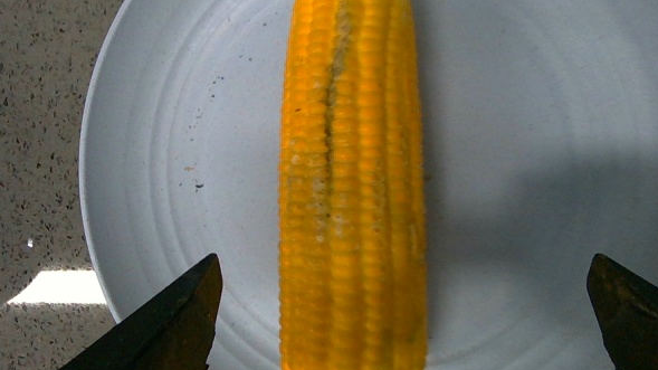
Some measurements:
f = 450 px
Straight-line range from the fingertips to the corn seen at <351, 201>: 3.1 centimeters.
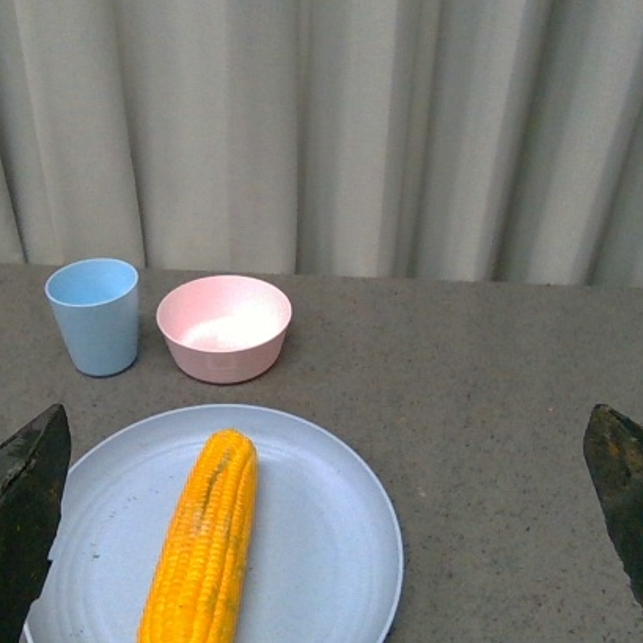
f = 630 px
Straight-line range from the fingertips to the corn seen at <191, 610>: 26.0 centimeters.
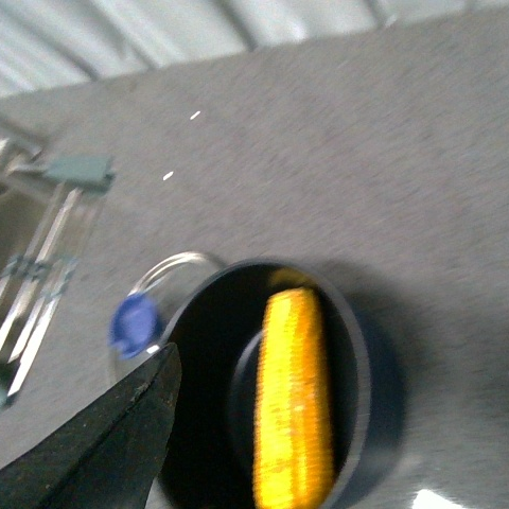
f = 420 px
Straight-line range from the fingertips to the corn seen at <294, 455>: 19.1 centimeters.
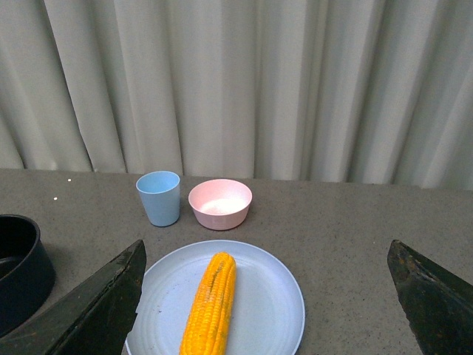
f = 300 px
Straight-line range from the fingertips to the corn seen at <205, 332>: 25.9 centimeters.
